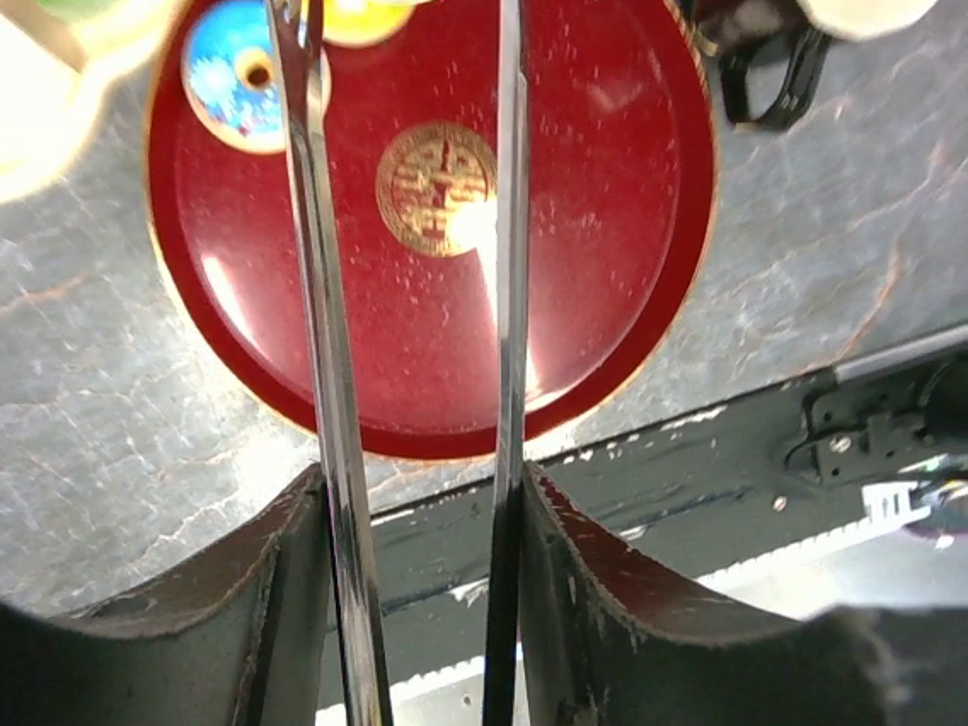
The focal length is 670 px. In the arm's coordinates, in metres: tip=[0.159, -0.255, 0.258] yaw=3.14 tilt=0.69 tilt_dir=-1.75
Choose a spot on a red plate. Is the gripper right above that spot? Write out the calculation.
Red plate: pixel (621, 108)
Going straight down, the gripper lands at: (366, 351)
Offset right in the image ≈ 0.144 m
Offset up in the image ≈ 0.134 m
Image right, in the arm's axes = (cos(yaw), sin(yaw)) = (cos(3.14), sin(3.14)) = (-1.000, 0.002)
Image up, in the arm's axes = (-sin(yaw), cos(yaw)) = (-0.002, -1.000)
Move = offset right × image right + offset up × image up = 0.144 × (-1.000, 0.002) + 0.134 × (-0.002, -1.000) = (-0.144, -0.134) m
Target = tip + move = (0.159, -0.255) + (-0.144, -0.134) = (0.015, -0.389) m
Distance to move = √((-0.144)² + (-0.134)²) = 0.197 m
Lined up (within 0.02 m)? 0.197 ≥ 0.02, so no
